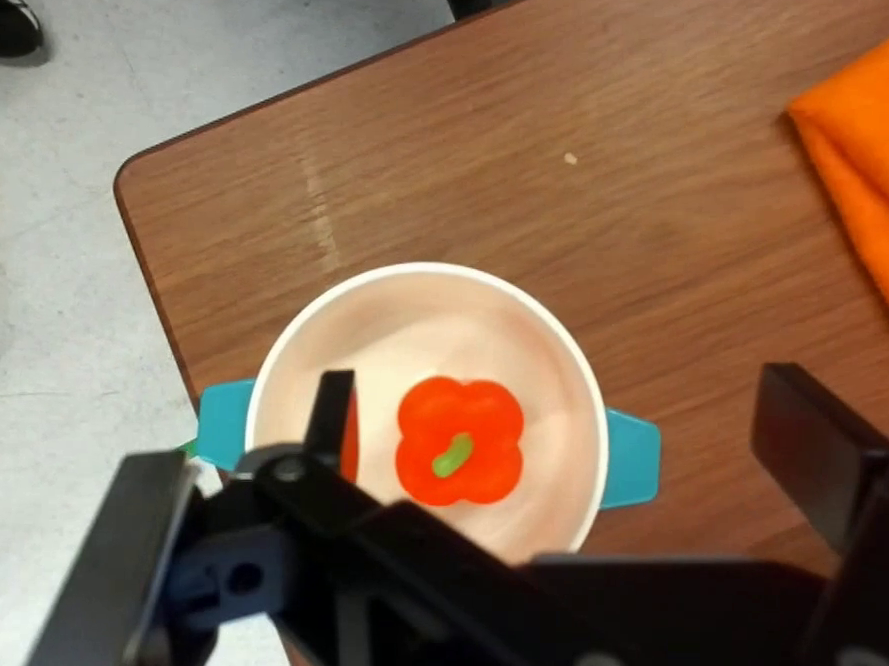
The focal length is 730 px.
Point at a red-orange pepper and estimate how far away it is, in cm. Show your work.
Pixel: (461, 421)
Edge pixels: (458, 500), (461, 382)
Apparent size = √((461 − 458)² + (500 − 382)²) = 118 px
Real size ≈ 4.0 cm
Depth = focal length × real size / apparent size = 730 × 4.0 / 118 = 24.7 cm
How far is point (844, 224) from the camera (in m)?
0.302
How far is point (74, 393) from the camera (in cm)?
102.6
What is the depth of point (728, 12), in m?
0.309
